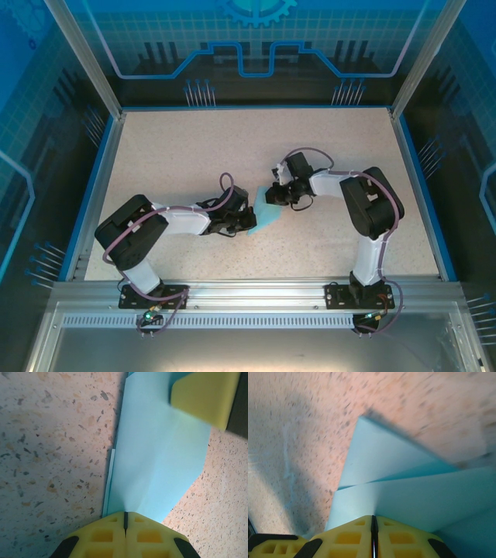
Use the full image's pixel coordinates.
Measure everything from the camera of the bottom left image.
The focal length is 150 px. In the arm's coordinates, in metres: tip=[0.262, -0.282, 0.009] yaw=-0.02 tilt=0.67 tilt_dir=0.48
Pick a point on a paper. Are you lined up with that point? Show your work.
Paper: pixel (155, 457)
Spot straight below the gripper: (123, 518)
Error right in the picture ≈ 0.024 m
Error up in the picture ≈ 0.037 m
Picture right, in the arm's axes = (cos(yaw), sin(yaw)) = (cos(-0.02), sin(-0.02)) = (1.000, -0.020)
Picture up, in the arm's axes = (-sin(yaw), cos(yaw)) = (0.020, 1.000)
Move = error right · picture right + error up · picture up = 0.024 · (1.000, -0.020) + 0.037 · (0.020, 1.000) = (0.025, 0.037) m
Target = tip + move = (0.262, -0.282) + (0.025, 0.037) = (0.287, -0.245) m
Length of the move = √(0.025² + 0.037²) = 0.045 m
Lined up (within 0.02 m)? 0.045 ≥ 0.02, so no
